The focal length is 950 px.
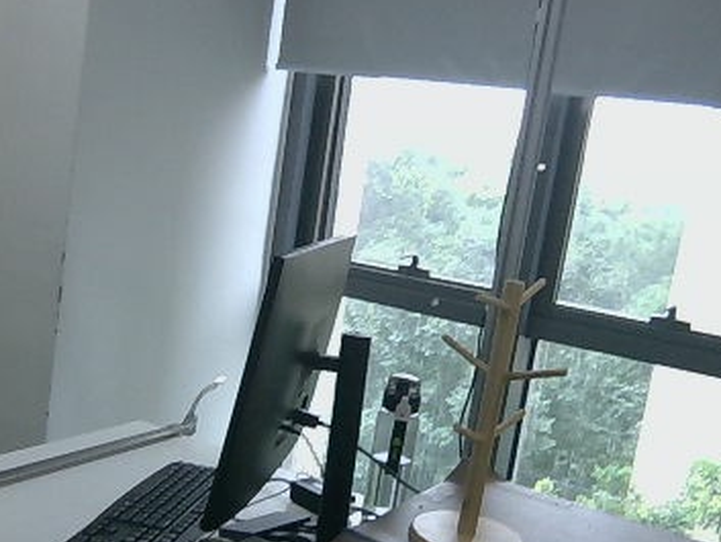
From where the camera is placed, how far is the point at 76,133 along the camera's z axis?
2.341 m

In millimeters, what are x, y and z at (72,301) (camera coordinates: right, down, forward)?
(-741, 79, 2433)

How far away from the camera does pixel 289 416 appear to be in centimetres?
126.8

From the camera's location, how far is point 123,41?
95.85 inches

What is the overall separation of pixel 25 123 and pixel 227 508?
1627mm

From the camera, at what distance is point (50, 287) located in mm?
2400

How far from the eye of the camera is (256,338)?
1016mm

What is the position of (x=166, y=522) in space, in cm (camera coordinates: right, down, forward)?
(-28.1, 36.3, 134.7)

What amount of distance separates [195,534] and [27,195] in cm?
138.1

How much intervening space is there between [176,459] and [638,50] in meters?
1.670

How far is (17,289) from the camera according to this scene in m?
2.447

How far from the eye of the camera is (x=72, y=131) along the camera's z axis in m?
2.342

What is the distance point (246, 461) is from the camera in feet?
3.611

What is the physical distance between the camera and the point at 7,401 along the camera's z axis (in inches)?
97.59

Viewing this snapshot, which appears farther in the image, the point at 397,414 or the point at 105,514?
the point at 397,414

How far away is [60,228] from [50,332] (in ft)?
0.879

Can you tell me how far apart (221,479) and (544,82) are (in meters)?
0.782

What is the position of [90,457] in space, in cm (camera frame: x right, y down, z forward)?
(-46.4, 31.9, 160.9)

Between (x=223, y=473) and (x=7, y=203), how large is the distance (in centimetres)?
165.7
